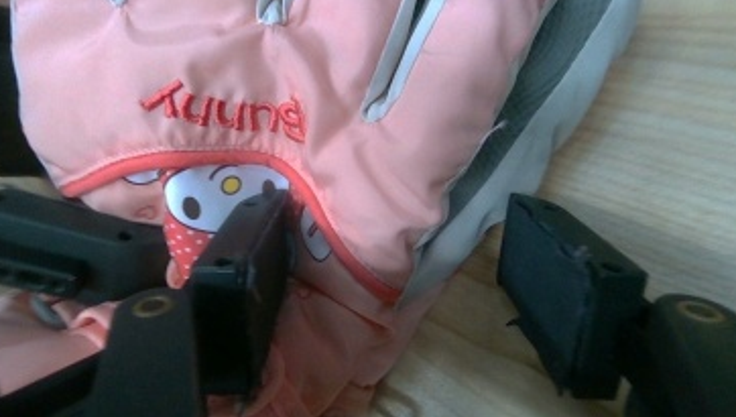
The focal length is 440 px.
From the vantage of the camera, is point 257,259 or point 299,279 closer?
point 257,259

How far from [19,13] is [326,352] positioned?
0.102 meters

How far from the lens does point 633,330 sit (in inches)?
2.66

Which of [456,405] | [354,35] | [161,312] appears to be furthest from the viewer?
[456,405]

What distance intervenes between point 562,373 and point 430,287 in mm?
40

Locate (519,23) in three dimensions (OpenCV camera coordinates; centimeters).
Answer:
(2.7, -3.3, 8.0)

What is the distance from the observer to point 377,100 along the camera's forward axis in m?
0.089

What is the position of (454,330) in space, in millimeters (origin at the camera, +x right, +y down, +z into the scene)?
(23, 32, 118)

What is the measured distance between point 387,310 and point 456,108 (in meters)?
0.045

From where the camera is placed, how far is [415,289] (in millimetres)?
100

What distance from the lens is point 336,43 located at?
0.087 m

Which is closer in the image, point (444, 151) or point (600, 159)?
point (444, 151)

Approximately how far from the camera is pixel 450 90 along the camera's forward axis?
8.3 cm

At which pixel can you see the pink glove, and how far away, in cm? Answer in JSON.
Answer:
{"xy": [328, 94], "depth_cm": 9.0}

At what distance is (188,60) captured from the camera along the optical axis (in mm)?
89

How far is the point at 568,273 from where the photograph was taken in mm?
73

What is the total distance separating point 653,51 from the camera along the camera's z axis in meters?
0.117

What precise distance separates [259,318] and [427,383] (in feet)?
0.200
